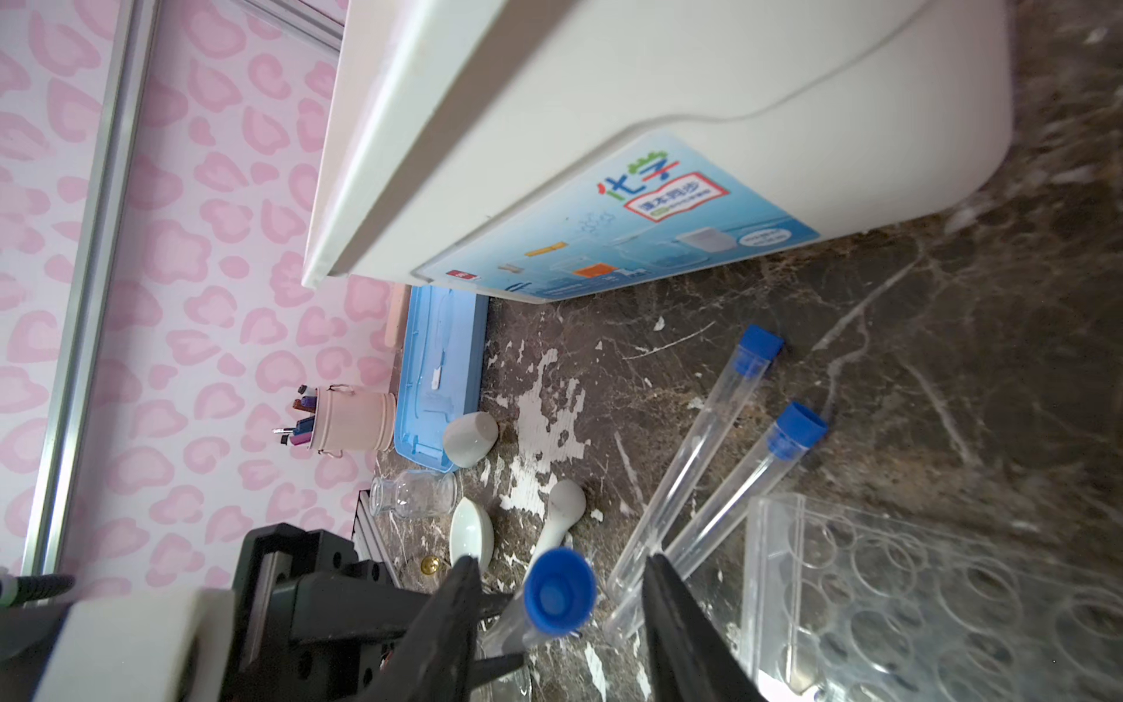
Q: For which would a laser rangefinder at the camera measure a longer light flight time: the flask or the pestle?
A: the flask
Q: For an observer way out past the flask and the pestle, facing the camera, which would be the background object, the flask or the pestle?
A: the pestle
